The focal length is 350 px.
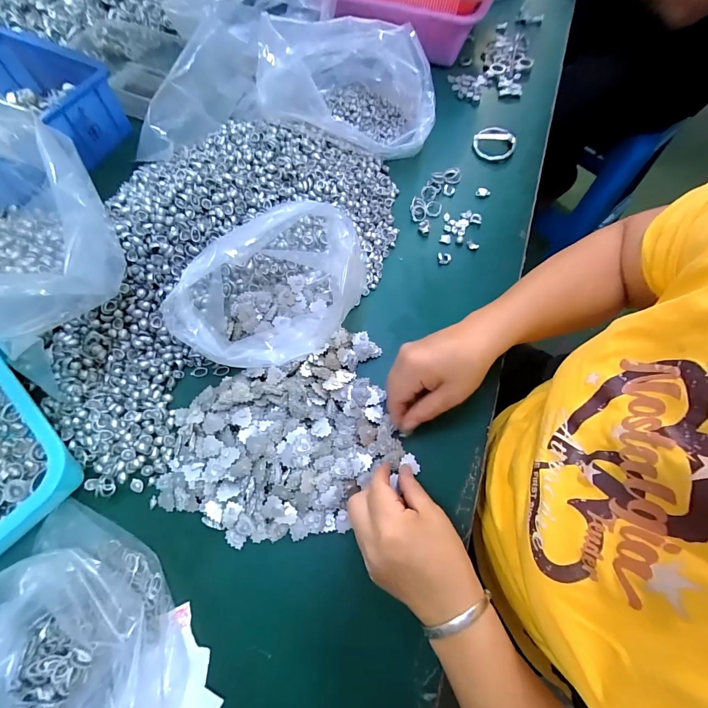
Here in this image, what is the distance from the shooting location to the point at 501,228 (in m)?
0.453

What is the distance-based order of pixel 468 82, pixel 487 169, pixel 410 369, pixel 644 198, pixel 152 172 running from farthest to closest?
pixel 644 198 > pixel 468 82 > pixel 487 169 > pixel 152 172 > pixel 410 369

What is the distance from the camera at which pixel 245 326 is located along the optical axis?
1.210 ft

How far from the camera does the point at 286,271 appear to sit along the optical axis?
40.2cm

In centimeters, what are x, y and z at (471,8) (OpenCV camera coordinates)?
(15.8, -46.5, 46.7)

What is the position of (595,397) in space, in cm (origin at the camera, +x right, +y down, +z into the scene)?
(17.5, 3.1, 25.1)

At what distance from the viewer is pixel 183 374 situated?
0.377 m

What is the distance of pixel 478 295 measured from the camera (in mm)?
409

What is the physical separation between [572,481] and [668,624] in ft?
0.293

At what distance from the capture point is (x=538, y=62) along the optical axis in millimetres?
545

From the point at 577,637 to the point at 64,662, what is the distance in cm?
35.2

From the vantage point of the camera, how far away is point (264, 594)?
302 millimetres

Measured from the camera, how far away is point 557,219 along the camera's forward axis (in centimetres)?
112.4

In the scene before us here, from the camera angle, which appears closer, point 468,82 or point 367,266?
point 367,266

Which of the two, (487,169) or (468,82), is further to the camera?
(468,82)

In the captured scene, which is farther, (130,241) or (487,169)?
(487,169)

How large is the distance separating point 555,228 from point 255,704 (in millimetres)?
1327

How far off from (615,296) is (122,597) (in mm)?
508

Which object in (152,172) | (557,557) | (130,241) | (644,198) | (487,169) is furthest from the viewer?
(644,198)

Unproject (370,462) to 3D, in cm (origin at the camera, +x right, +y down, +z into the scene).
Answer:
(1.6, 10.5, 33.5)

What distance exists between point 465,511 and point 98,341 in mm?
401

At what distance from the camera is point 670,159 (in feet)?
4.603

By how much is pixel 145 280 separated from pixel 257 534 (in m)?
0.282
